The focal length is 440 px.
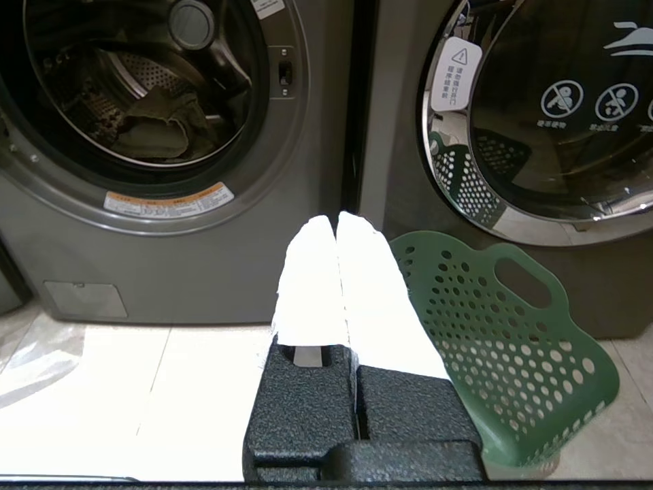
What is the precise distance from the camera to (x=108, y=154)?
33.03 inches

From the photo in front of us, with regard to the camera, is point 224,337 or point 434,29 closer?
point 434,29

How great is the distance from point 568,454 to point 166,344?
0.854 metres

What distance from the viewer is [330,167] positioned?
2.531ft

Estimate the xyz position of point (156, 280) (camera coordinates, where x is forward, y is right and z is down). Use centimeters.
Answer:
(90.2, -36.3, 7.4)

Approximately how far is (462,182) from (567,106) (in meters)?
0.179

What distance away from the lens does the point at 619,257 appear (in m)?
0.871

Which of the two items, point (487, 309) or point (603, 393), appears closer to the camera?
point (603, 393)

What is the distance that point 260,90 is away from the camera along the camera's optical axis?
68.7cm

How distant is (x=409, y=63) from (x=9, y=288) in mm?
982

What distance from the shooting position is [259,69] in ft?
2.201

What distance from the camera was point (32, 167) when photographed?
740 mm

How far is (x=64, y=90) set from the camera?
0.806 metres

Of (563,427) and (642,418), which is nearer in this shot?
(563,427)

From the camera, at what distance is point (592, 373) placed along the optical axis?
0.667m

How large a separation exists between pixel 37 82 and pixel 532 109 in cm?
82.1

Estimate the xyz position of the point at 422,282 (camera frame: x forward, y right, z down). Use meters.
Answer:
(0.878, 0.182, 0.073)

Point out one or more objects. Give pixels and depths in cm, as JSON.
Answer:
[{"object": "laundry", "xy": [156, 125], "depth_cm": 92.7}]
